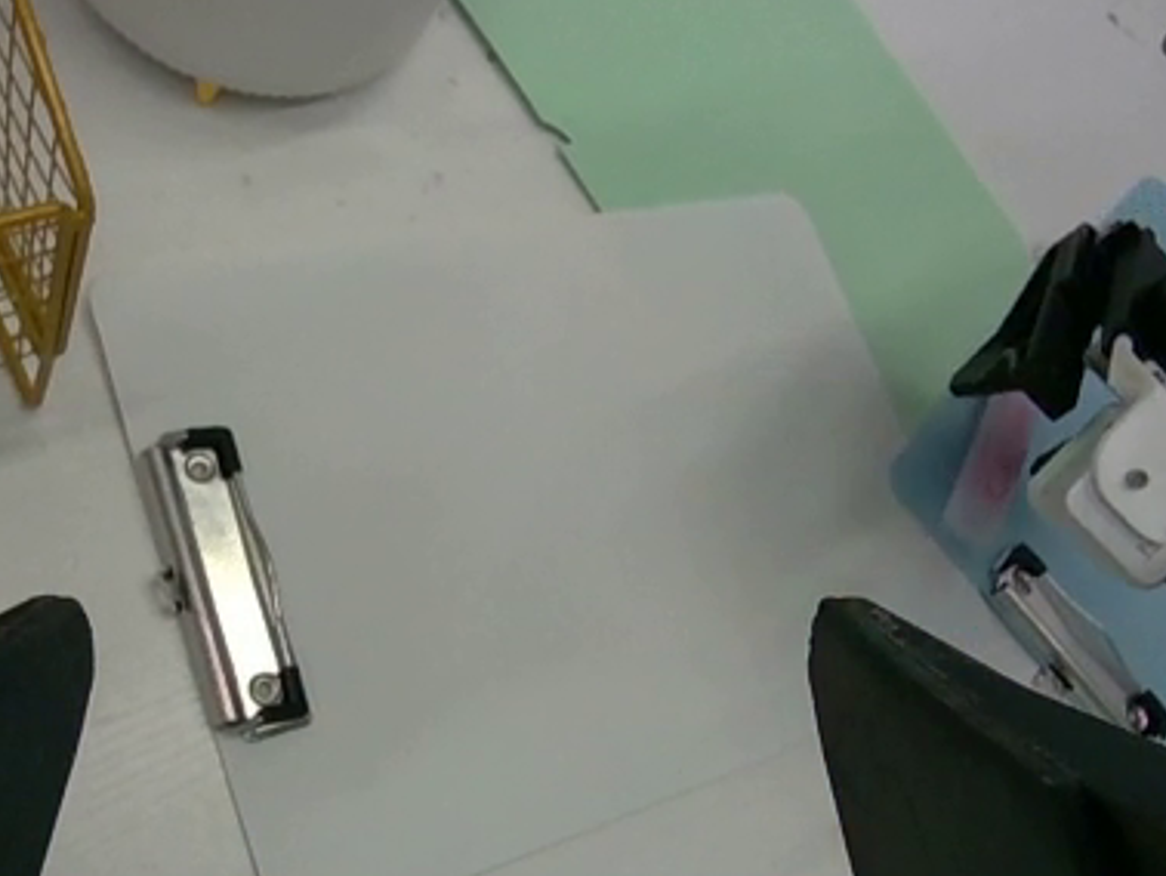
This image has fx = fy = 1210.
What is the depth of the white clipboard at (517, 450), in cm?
43.6
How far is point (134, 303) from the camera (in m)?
0.39
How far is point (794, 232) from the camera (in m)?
0.52
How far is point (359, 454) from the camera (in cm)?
40.5
